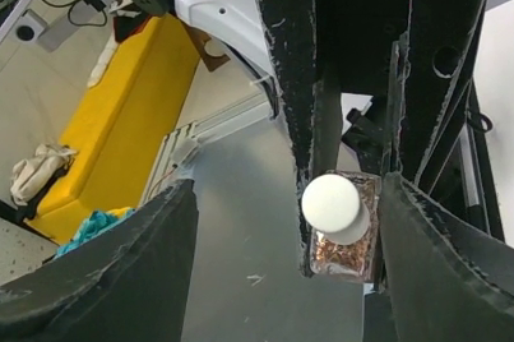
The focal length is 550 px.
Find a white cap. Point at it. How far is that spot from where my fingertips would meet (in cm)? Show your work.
Where the fingertips would meet: at (289, 186), depth ≈ 14.9 cm
White cap: at (336, 212), depth ≈ 14.3 cm
Forward = object depth - fingertip depth = 14.3 - 14.9 = -0.6 cm
Right of the fingertips ≈ 1.2 cm
Down from the fingertips ≈ 0.6 cm
Straight-line distance = sqrt(forward^2 + right^2 + down^2) = sqrt((-0.6)^2 + 1.2^2 + 0.6^2) = 1.5 cm
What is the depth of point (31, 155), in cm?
251.8
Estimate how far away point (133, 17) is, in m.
3.119
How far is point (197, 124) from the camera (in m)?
1.017
